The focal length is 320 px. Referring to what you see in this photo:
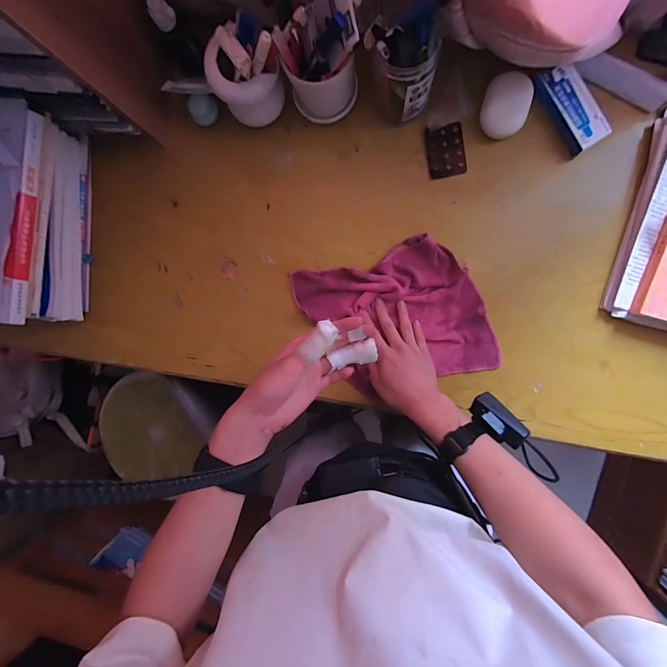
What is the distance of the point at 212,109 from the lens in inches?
20.12

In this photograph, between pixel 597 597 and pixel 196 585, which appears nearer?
pixel 597 597

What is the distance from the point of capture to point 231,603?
29.0 centimetres

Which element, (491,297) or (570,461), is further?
(570,461)

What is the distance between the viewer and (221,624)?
0.869 ft

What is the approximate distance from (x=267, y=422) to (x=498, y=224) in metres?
0.455

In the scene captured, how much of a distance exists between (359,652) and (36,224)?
2.124 ft

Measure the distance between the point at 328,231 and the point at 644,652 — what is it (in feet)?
1.772

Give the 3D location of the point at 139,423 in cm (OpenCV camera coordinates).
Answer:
(-55.3, 25.7, 90.5)

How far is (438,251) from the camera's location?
0.493 meters

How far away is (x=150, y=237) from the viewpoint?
1.807ft

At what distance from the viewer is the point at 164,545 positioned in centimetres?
30.6

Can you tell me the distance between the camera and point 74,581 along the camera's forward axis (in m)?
0.917

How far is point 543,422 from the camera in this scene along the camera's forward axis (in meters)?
0.501

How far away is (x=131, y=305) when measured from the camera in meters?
0.568

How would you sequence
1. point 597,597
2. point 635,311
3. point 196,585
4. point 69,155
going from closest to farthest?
1. point 597,597
2. point 196,585
3. point 635,311
4. point 69,155

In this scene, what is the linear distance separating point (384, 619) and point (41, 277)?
0.624 metres

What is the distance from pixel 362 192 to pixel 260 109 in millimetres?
191

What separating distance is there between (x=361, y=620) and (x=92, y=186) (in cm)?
72.5

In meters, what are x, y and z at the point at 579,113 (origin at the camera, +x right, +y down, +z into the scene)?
(0.345, -0.309, 0.445)

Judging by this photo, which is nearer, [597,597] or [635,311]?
[597,597]

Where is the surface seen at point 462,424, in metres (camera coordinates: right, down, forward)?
(0.156, 0.110, 0.385)

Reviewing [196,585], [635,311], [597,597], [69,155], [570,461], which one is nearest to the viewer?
[597,597]
